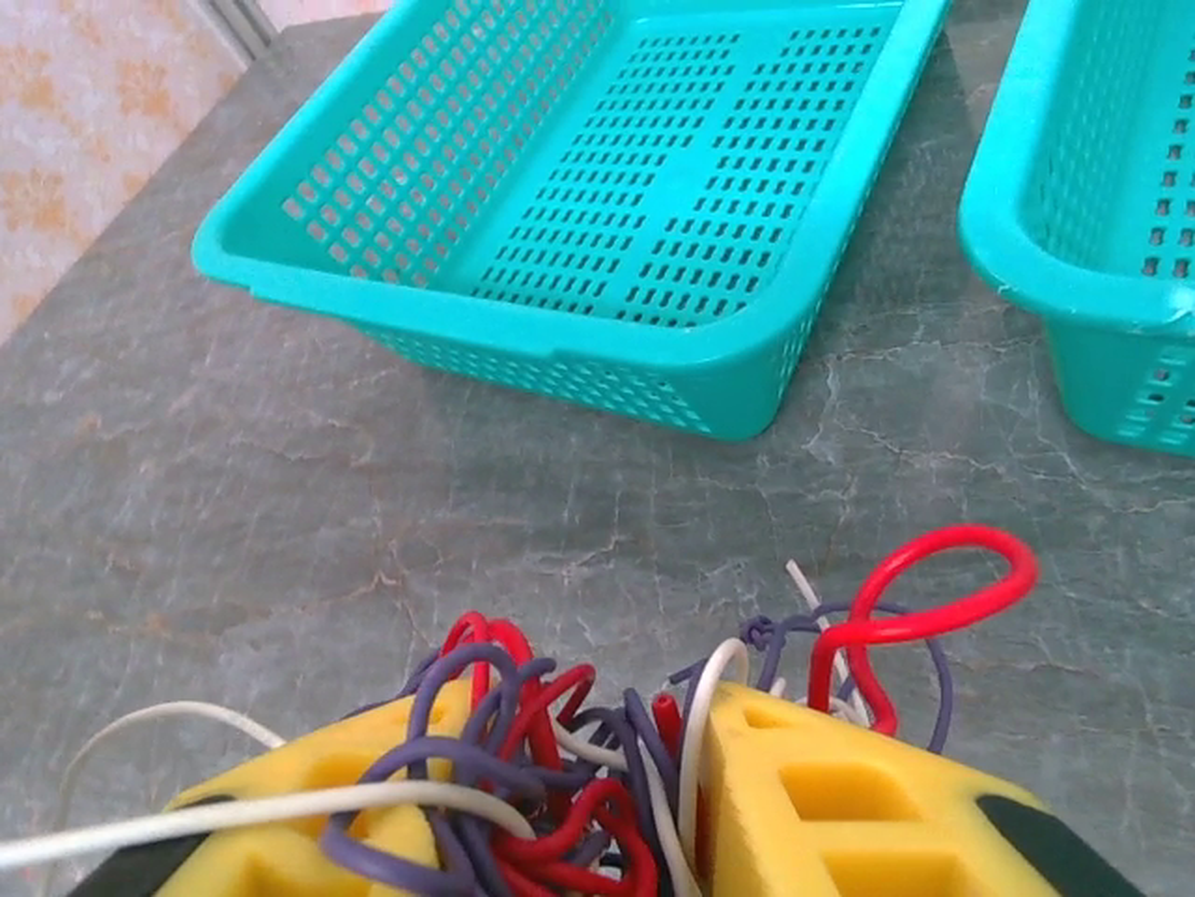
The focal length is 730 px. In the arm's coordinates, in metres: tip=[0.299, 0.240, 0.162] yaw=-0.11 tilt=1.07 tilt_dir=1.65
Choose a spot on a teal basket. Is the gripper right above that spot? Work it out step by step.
Teal basket: at (590, 204)
Going straight down, the gripper lands at: (607, 717)
Gap right in the picture ≈ -0.058 m
Gap up in the picture ≈ 0.297 m
Picture right, in the arm's axes = (cos(yaw), sin(yaw)) = (cos(-0.11), sin(-0.11)) = (0.994, -0.110)
Picture up, in the arm's axes = (-sin(yaw), cos(yaw)) = (0.110, 0.994)
Move = gap right · picture right + gap up · picture up = -0.058 · (0.994, -0.110) + 0.297 · (0.110, 0.994) = (-0.025, 0.302) m
Target = tip + move = (0.299, 0.240) + (-0.025, 0.302) = (0.274, 0.542) m
Distance to move = √((-0.025)² + 0.302²) = 0.303 m
Lined up (within 0.02 m)? 0.303 ≥ 0.02, so no
